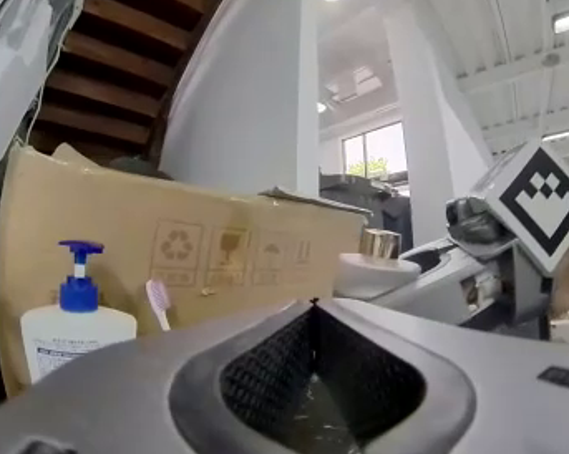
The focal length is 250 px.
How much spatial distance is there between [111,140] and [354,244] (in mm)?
2360

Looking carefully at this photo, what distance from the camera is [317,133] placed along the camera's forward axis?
0.782 m

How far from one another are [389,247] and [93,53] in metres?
2.061

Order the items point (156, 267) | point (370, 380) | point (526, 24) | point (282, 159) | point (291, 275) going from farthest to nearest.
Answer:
point (526, 24) > point (282, 159) > point (291, 275) > point (156, 267) > point (370, 380)

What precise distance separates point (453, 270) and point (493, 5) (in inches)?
107.53

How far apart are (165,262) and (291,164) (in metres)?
0.554

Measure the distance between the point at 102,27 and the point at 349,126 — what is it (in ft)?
8.931

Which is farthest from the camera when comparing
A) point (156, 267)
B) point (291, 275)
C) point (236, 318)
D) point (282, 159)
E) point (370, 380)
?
point (282, 159)

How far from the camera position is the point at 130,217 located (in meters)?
0.234

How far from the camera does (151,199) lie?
0.244 metres

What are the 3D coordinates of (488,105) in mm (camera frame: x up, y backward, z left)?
(1688, -2709, -3052)

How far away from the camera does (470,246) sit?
0.503 ft

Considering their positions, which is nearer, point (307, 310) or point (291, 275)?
point (307, 310)

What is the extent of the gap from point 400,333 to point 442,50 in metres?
2.884

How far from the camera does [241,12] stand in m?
1.259

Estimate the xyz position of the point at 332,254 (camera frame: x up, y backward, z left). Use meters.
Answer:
(-0.049, -0.432, -0.082)

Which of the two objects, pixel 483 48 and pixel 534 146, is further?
pixel 483 48

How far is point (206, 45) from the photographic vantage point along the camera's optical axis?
5.649 ft

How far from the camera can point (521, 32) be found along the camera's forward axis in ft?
4.386

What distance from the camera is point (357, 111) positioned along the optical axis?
2.730m

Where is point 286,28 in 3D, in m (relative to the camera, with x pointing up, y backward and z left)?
(0.816, -0.832, 0.010)

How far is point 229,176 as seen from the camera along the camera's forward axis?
3.504 ft

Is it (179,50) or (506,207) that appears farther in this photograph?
(179,50)
